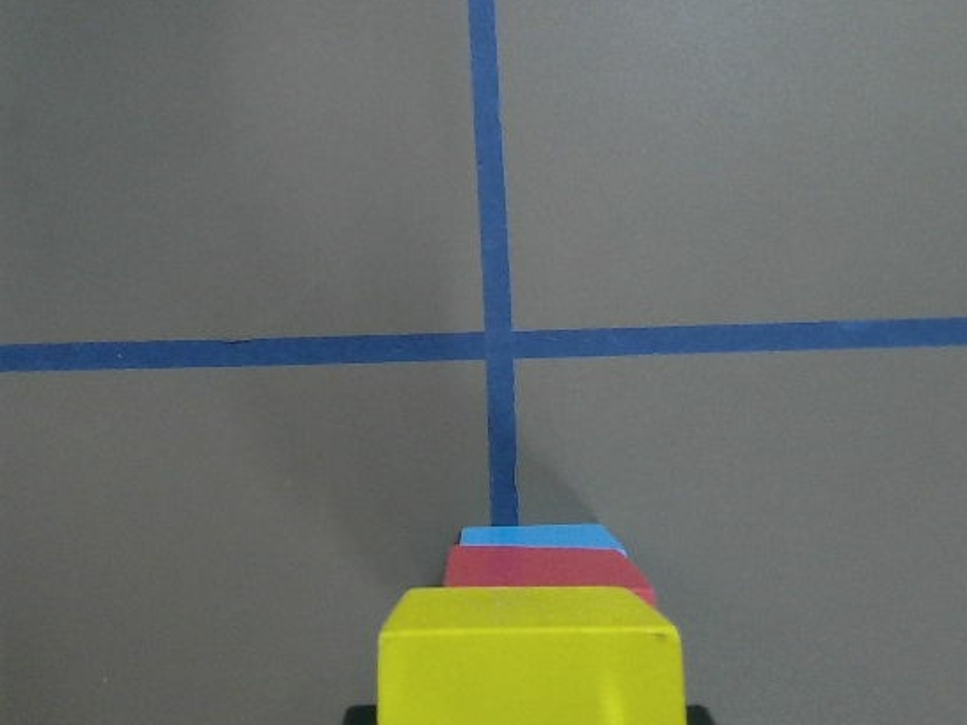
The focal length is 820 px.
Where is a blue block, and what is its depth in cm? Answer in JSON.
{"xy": [536, 534], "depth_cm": 28.0}
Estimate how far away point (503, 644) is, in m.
0.15
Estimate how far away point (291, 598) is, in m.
0.29
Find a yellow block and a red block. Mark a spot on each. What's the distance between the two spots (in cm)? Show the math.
Yellow block: pixel (522, 654), depth ≈ 15.1 cm
Red block: pixel (513, 573), depth ≈ 21.6 cm
Offset across the image ≈ 0.7 cm
Depth offset = 21.6 − 15.1 = 6.5 cm
Distance = √(offset across the image² + depth offset²) = √(0.7² + 6.5²) = 6.5 cm
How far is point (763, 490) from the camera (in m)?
0.29
